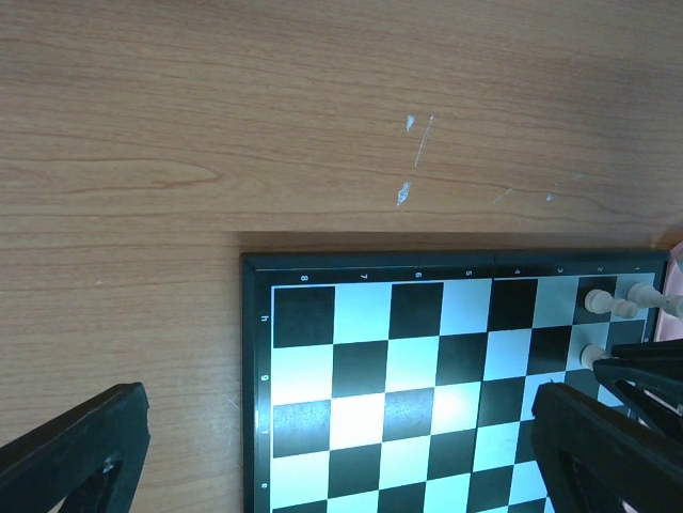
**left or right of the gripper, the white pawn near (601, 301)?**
right

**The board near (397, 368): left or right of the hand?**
right

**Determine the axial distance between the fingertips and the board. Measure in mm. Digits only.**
117

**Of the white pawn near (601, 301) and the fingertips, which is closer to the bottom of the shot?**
The fingertips

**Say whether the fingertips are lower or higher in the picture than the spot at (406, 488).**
Higher

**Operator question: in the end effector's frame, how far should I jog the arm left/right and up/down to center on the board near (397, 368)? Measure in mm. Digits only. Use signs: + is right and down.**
(32, 84)

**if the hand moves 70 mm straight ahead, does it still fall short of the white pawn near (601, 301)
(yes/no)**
Yes

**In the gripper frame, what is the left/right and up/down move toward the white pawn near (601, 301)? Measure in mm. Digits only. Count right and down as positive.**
(164, 62)

